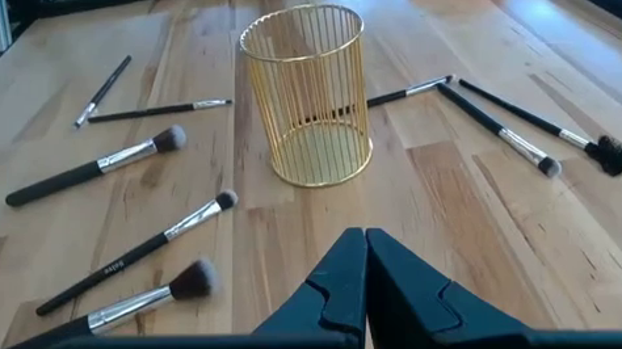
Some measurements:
Which way should the larger dark-bristled brush at (168, 142) be pushed to move it toward the nearest side edge of the photo, right or left? left
Would the thin brush at (223, 202) survive a crop that discards everything to the right of the gripper? yes
